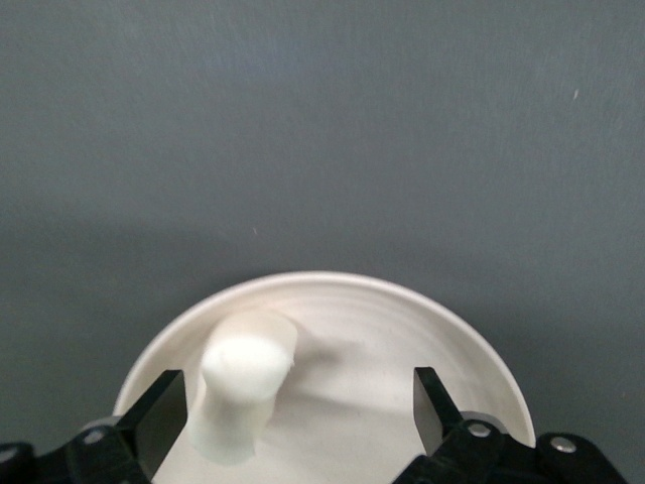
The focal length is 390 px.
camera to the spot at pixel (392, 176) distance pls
7.1 inches

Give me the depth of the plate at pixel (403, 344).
7.5 inches

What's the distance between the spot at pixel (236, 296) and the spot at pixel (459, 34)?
5.8 inches

